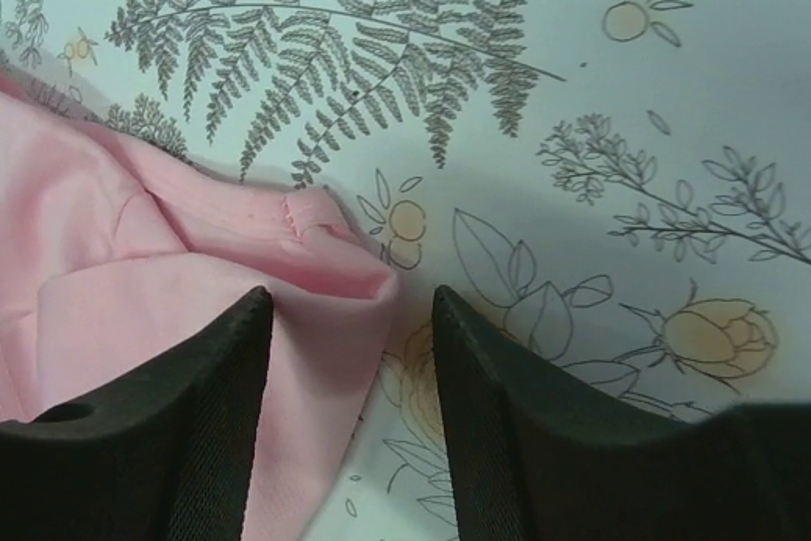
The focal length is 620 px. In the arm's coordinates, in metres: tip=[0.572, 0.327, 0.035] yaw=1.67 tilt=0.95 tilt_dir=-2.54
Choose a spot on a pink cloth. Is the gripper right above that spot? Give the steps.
Pink cloth: pixel (100, 252)
Spot straight below the gripper: (368, 295)
Gap right in the picture ≈ -0.106 m
Gap up in the picture ≈ 0.004 m
Picture right, in the arm's axes = (cos(yaw), sin(yaw)) = (cos(1.67), sin(1.67)) = (-0.099, 0.995)
Picture up, in the arm's axes = (-sin(yaw), cos(yaw)) = (-0.995, -0.099)
Move = gap right × picture right + gap up × picture up = -0.106 × (-0.099, 0.995) + 0.004 × (-0.995, -0.099) = (0.007, -0.106) m
Goal = tip + move = (0.572, 0.327) + (0.007, -0.106) = (0.579, 0.221) m
Distance to move = √(0.007² + (-0.106)²) = 0.106 m
Lined up (within 0.02 m)? 0.106 ≥ 0.02, so no
